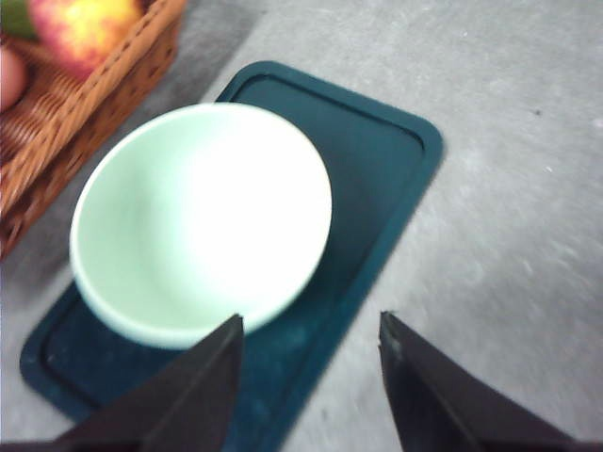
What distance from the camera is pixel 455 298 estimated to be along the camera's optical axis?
0.247 meters

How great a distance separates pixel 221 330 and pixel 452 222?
19.1cm

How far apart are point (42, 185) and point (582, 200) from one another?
1.099ft

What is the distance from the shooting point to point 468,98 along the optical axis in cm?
30.0

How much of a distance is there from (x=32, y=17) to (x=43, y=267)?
0.533 ft

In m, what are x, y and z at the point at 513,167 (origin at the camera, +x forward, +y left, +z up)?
(0.276, -0.131, 0.037)

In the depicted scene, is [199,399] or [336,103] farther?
[336,103]

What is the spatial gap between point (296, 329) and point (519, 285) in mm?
131

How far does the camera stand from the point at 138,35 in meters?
0.262

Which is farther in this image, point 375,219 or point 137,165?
point 375,219

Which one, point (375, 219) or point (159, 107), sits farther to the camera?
point (159, 107)

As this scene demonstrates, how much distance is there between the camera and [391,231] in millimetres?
259

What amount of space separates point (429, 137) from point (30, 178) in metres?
0.239

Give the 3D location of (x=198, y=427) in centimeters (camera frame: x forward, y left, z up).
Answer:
(8.7, 2.3, -4.1)

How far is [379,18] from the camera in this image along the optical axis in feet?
1.102

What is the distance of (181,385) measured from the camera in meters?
0.084

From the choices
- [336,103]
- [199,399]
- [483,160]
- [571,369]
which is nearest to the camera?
[199,399]

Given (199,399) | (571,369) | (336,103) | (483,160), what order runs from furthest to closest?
(336,103) > (483,160) > (571,369) > (199,399)

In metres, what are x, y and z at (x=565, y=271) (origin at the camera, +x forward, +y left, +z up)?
(0.247, -0.148, -0.027)

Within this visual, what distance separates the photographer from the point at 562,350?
231mm

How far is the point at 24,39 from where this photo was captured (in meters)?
0.340

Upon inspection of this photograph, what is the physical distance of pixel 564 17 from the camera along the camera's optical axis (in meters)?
0.319

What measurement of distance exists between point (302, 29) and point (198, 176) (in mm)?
161
